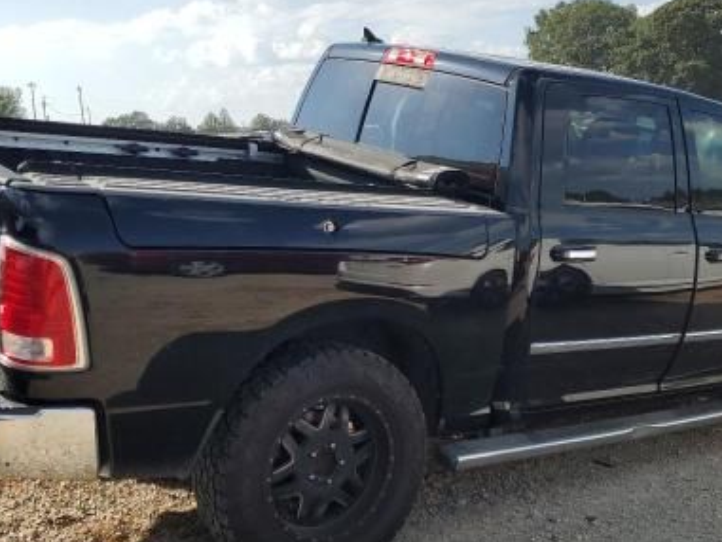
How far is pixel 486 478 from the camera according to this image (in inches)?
169

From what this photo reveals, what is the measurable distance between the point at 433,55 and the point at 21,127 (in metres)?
1.97

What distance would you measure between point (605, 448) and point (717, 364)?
72cm

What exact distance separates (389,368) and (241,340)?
600 millimetres

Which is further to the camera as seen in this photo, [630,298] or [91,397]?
[630,298]

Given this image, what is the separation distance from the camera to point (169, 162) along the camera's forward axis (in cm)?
443

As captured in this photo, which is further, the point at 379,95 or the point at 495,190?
the point at 379,95

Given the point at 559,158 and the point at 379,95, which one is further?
the point at 379,95

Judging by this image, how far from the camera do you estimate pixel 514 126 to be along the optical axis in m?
3.76

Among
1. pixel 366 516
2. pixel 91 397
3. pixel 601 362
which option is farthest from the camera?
pixel 601 362

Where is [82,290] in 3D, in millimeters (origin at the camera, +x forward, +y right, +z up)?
(2684, -802, -59)

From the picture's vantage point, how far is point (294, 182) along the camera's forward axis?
417cm

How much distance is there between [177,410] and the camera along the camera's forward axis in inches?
115

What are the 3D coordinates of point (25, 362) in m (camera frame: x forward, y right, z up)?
(2.72, -0.98, -0.27)

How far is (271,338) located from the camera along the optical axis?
3073 millimetres

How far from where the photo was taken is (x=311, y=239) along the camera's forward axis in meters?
3.08

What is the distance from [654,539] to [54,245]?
265 centimetres

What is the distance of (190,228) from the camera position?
2.83m

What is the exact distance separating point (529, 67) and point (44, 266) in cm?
219

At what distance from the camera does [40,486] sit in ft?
13.4

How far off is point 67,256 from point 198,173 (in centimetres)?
152

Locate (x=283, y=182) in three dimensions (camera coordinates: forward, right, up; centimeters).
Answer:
(413, -34, 39)

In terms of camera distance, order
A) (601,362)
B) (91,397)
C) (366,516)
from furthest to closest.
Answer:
1. (601,362)
2. (366,516)
3. (91,397)
